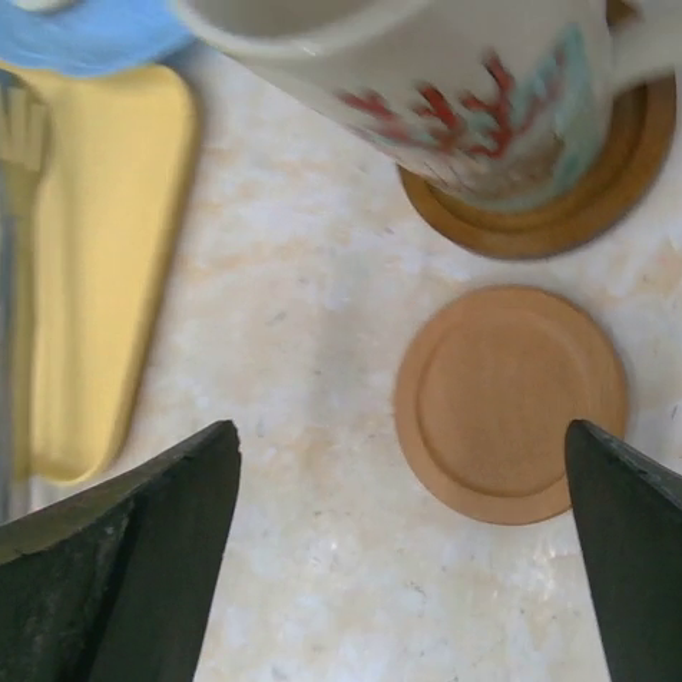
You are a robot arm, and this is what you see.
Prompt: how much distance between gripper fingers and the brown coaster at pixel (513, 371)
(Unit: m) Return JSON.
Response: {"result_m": 0.098}

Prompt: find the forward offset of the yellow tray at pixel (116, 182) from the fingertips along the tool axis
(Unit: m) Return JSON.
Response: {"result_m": 0.202}

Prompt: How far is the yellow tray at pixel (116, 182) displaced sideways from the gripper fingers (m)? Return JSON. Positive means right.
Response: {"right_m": -0.158}

